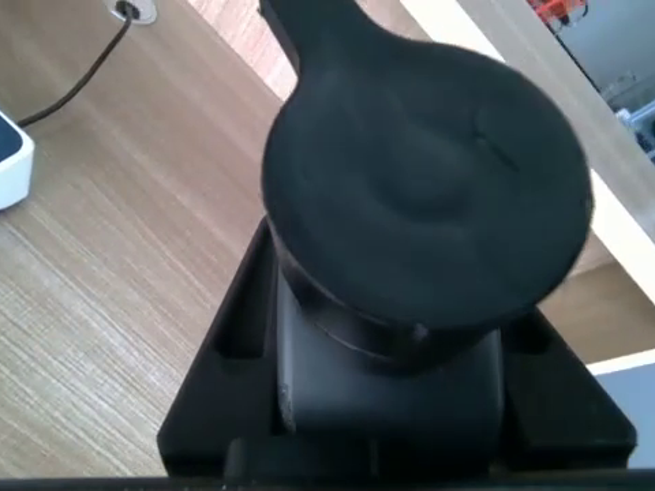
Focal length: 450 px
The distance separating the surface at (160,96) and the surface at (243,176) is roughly 114 mm.
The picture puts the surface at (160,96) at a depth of 443 mm.
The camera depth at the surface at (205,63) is 503 mm.
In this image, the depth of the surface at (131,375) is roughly 319 mm.
